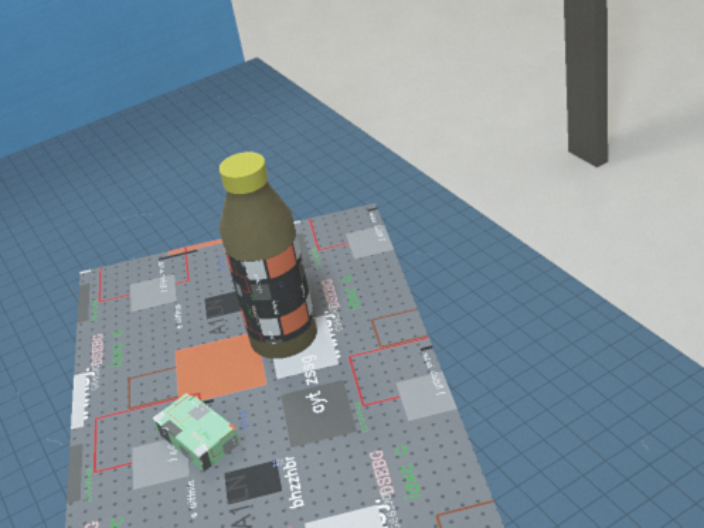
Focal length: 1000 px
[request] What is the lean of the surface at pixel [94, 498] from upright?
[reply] Around 90 deg
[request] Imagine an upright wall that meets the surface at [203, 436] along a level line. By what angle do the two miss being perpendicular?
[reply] Around 0 deg
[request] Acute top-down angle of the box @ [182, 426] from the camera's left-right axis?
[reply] Around 46 deg
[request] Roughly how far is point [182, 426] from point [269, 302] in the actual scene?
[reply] Around 10.1 cm
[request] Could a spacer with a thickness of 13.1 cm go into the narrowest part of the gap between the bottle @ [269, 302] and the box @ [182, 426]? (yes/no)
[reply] No
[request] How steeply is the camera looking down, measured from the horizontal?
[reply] Around 38 deg
